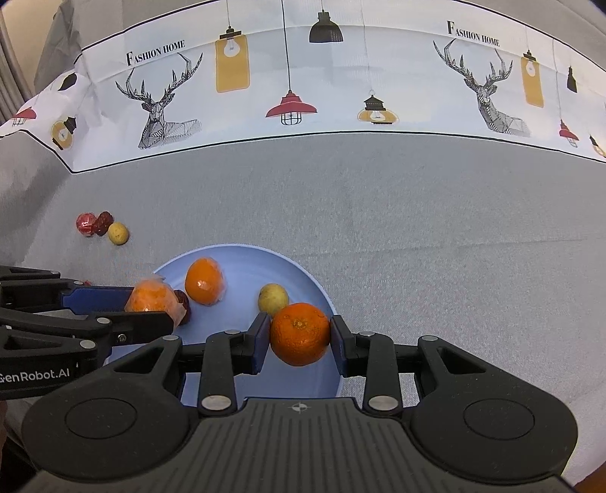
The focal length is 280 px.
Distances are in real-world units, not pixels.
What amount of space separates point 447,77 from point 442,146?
0.588 ft

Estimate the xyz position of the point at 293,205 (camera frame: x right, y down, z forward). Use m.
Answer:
(-0.009, -0.054, 0.310)

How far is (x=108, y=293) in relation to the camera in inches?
6.17

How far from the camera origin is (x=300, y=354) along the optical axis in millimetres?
132

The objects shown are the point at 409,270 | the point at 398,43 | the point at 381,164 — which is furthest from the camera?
the point at 398,43

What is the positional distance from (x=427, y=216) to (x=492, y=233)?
8.2cm

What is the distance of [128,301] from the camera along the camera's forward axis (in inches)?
6.41

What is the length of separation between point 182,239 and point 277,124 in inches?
9.22

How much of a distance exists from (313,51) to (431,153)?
0.26 meters

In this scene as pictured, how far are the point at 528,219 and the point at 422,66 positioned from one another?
321 mm

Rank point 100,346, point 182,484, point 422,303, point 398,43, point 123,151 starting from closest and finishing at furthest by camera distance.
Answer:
point 182,484
point 100,346
point 422,303
point 398,43
point 123,151

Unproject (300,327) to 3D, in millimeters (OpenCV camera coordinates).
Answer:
(0, 35, 137)

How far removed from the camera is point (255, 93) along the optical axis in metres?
0.42

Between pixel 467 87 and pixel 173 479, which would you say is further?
pixel 467 87

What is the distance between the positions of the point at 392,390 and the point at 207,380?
48mm

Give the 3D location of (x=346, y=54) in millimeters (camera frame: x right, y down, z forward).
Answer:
(76, -340, 390)

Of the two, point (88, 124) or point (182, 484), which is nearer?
point (182, 484)

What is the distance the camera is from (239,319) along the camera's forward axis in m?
0.23

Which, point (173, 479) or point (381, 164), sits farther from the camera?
point (381, 164)

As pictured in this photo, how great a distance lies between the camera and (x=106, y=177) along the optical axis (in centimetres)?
38.3

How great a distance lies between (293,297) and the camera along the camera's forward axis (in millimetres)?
236

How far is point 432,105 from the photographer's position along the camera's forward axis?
15.92 inches

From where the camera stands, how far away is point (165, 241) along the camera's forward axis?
0.30 meters
